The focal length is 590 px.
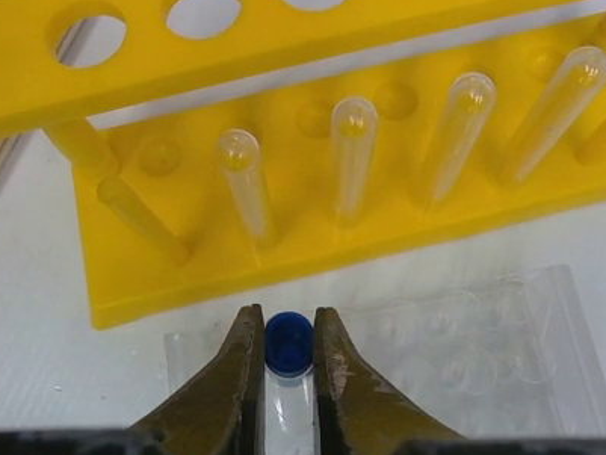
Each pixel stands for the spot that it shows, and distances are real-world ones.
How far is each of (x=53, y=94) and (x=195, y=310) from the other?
99 millimetres

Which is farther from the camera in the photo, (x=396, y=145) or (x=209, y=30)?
(x=209, y=30)

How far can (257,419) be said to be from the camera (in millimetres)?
91

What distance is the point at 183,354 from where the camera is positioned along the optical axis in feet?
0.717

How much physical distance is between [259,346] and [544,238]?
154mm

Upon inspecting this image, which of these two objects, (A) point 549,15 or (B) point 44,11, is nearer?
(B) point 44,11

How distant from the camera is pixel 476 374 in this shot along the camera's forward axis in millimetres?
212

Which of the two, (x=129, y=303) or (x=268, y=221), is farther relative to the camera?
(x=129, y=303)

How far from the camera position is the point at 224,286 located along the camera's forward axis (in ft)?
0.721

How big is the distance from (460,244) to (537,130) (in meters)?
0.061

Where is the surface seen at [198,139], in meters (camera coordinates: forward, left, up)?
(0.233, 0.041, 0.034)

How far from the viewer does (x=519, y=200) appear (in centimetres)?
22.0

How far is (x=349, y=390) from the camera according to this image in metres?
0.092

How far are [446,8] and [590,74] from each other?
0.136 feet

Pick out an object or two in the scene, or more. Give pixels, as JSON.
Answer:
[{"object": "clear well plate", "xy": [472, 345]}, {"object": "clear blue-capped tube", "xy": [289, 398]}]

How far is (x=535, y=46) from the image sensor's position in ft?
0.786

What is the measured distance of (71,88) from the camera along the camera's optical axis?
153 millimetres

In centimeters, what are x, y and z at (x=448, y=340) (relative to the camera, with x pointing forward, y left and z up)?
(21.6, -5.3, -4.2)
